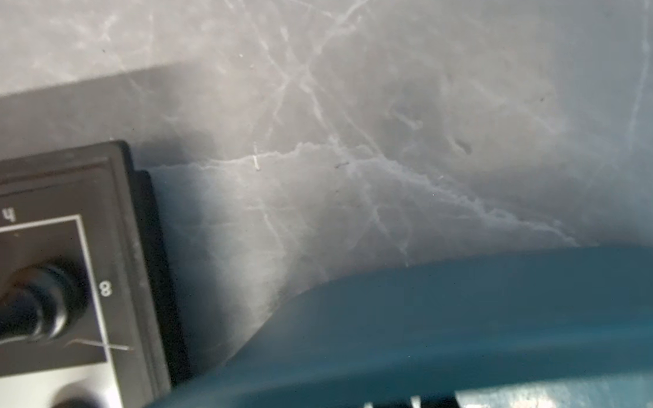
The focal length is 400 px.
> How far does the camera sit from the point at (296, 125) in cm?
11.4 cm
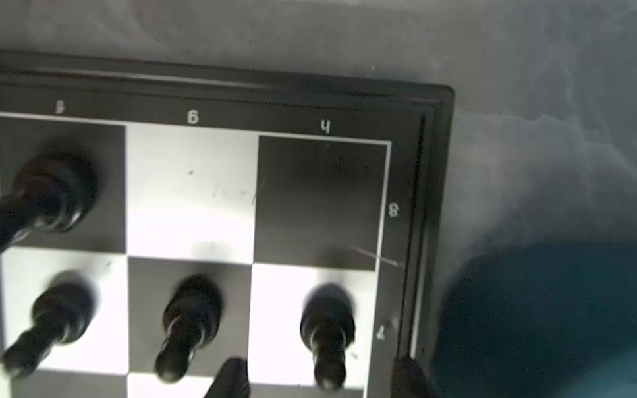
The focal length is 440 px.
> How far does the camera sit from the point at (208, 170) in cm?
12.2 cm
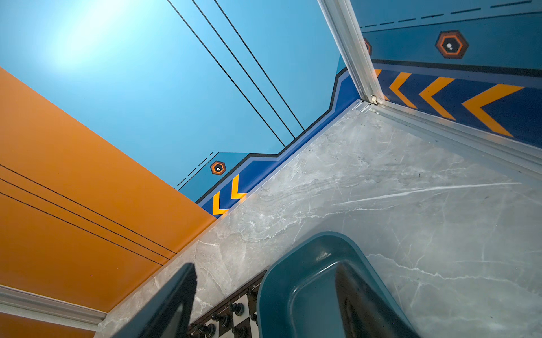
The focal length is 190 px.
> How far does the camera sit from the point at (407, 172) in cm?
31.7 cm
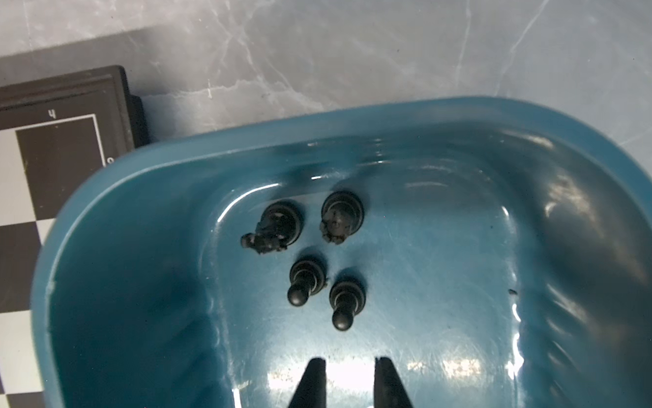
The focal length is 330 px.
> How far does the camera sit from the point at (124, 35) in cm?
14.8 cm
